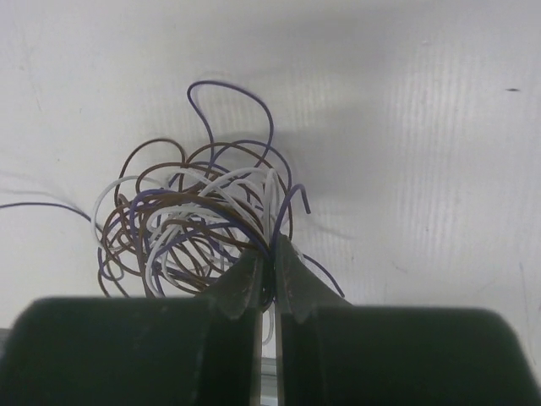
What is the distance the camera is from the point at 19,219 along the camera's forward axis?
274 millimetres

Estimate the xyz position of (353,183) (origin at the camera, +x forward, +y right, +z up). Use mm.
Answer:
(201, 47, 10)

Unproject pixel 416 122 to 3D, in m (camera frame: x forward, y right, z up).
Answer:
(0.184, 0.077, 0.042)

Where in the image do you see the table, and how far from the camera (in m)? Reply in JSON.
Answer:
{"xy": [439, 127], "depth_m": 0.181}

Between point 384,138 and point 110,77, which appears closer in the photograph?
point 384,138

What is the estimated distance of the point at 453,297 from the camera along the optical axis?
20.5 cm

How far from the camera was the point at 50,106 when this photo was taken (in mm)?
236

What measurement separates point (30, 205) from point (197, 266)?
0.561 ft

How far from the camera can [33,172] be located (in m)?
0.26

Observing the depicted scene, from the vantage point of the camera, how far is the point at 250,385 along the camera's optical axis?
73mm

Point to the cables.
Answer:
[195, 219]

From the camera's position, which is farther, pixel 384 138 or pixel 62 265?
pixel 62 265

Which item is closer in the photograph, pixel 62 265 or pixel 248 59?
pixel 248 59

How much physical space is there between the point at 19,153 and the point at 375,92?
0.26 metres

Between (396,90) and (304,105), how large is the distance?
0.165 ft

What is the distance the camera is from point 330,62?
0.612 ft

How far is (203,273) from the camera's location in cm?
19.9

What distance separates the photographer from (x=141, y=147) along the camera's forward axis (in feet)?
0.75

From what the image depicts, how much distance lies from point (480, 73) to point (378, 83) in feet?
0.16
